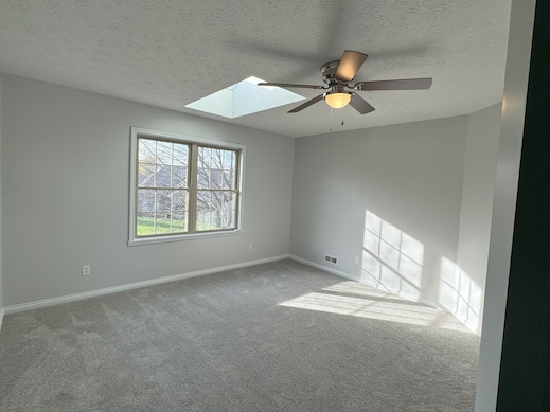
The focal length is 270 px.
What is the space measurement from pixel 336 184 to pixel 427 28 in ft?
10.5

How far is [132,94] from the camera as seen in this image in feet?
10.6

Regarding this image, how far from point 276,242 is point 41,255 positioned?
3.53 metres

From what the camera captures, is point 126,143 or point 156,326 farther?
point 126,143

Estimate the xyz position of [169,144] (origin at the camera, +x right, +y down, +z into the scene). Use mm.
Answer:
(-1572, -920, 4003)

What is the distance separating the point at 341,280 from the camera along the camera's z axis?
450cm

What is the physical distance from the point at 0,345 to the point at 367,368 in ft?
10.2

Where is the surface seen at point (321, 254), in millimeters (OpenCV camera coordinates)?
(868, 895, 5032)

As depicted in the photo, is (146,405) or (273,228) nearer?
(146,405)

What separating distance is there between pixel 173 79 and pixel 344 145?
2953mm

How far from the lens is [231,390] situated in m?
1.97

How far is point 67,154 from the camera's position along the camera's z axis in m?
3.11

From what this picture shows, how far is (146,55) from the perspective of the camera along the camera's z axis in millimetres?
2184

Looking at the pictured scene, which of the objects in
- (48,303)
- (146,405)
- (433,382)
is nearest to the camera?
(146,405)

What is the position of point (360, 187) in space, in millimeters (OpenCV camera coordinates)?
(1408, -302, 4416)

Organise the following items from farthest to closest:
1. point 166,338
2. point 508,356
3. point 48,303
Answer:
point 48,303 > point 166,338 > point 508,356

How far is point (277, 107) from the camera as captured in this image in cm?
342

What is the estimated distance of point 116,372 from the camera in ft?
6.92

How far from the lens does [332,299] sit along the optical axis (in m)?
3.70

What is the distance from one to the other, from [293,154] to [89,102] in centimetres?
342

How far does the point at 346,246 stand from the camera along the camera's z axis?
15.2ft

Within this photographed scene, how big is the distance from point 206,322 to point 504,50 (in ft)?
11.3

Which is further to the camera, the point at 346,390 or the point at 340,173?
the point at 340,173
